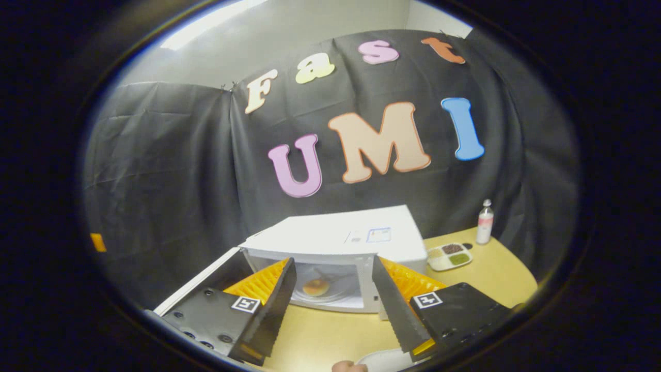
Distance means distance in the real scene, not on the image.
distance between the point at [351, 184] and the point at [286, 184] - 29.6cm
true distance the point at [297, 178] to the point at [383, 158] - 38.3cm
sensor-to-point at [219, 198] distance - 83.9cm
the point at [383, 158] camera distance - 62.5cm
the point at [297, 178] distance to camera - 72.6cm
